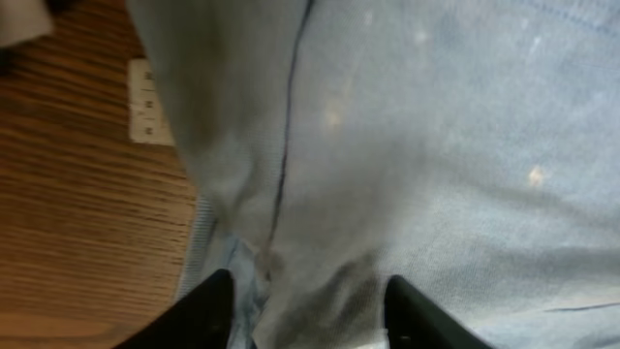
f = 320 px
Would the gripper have to move left or right to meet the small white label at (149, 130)? Answer: Left
Find: distance between gripper tips and the cloth at (397, 125). Answer: 0.058 m
Give the up/down error between the gripper's forward axis and the small white label, measured in the wrist camera view. Answer: Up: 0.040 m
How far does the arm still need to advance before the fingertips are even with the small white label? Answer: 0.029 m
